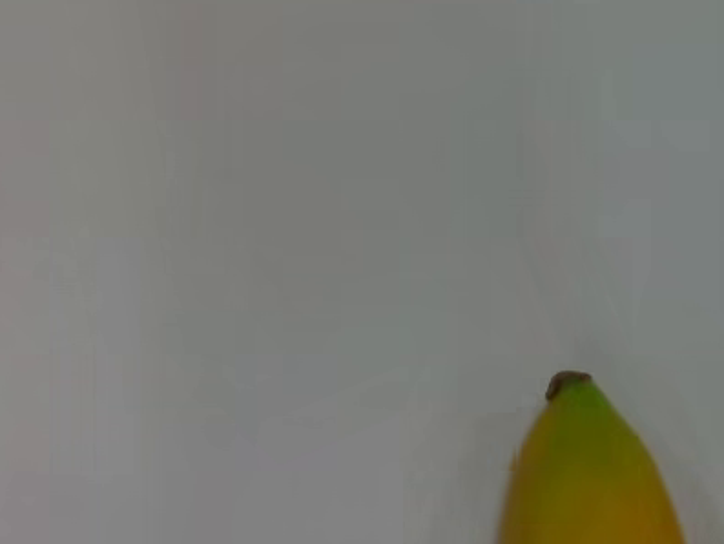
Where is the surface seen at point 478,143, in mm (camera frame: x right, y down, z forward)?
(29, -32, 278)

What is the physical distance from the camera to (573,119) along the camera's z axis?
0.916 feet

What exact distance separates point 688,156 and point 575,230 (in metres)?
0.035

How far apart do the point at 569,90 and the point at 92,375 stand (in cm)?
13.7

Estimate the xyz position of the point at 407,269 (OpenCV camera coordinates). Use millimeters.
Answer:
(11, -1, 264)

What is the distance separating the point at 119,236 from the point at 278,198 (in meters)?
0.039

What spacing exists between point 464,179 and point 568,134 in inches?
1.14

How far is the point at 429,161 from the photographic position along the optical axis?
0.276 metres

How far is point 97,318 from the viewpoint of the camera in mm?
264

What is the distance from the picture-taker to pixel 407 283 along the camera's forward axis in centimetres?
26.3

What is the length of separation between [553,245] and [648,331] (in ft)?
0.099

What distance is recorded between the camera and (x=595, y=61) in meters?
0.286

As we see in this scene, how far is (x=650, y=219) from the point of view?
267 mm

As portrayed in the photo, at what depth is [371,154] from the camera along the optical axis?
0.912ft

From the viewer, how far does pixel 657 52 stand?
286 mm

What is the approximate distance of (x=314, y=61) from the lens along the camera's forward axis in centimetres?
29.1

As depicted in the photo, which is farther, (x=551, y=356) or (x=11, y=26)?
(x=11, y=26)

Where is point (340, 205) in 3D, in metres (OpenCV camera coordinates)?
(-0.005, -0.016, 0.273)

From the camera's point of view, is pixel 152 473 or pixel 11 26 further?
pixel 11 26

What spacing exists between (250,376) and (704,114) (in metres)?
0.130
